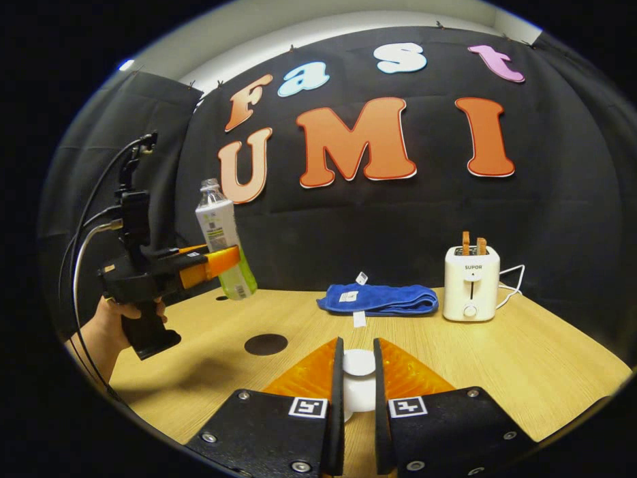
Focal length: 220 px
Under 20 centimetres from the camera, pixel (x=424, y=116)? No.
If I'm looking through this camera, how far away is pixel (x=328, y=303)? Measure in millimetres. 540 millimetres.
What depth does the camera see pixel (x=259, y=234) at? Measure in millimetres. 766 millimetres.
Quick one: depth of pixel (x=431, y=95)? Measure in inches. 17.8 inches.
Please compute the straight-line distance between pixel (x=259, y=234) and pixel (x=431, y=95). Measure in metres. 0.778 metres.
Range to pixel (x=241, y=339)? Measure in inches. 15.7 inches.
